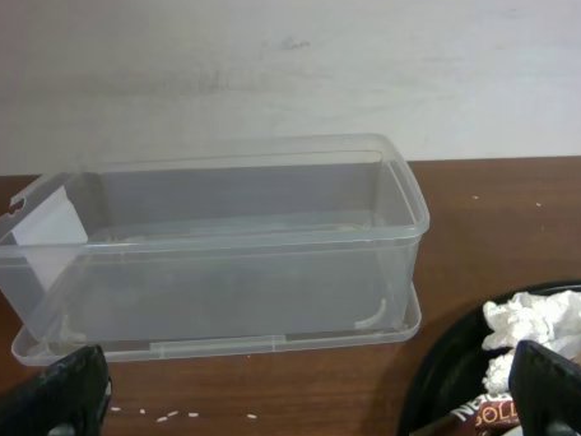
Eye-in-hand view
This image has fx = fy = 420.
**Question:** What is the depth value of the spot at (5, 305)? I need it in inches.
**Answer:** ~15.5 in.

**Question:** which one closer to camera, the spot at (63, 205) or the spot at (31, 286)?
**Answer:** The spot at (31, 286).

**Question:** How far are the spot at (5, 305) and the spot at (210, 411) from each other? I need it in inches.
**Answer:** ~9.6 in.

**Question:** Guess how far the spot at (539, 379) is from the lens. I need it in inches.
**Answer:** ~3.2 in.

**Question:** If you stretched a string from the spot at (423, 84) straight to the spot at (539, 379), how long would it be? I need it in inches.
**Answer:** ~21.2 in.

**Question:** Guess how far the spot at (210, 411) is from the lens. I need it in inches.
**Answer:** ~11.0 in.

